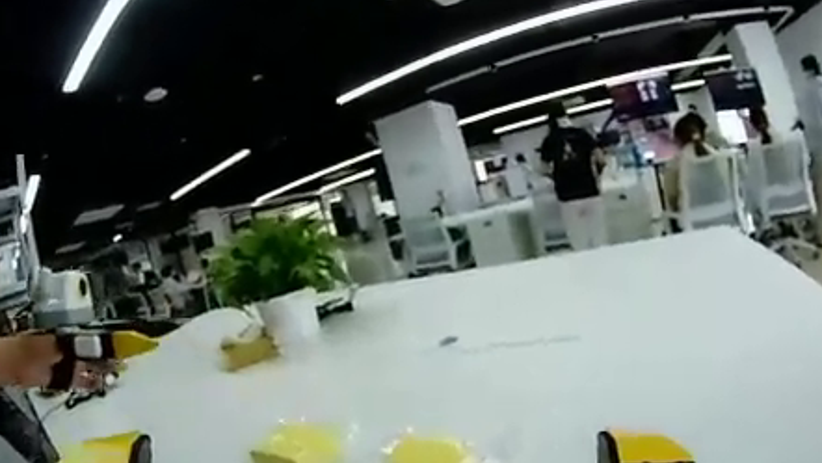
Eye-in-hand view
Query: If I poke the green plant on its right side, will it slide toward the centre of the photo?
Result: No
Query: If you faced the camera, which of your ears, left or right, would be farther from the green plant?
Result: Left
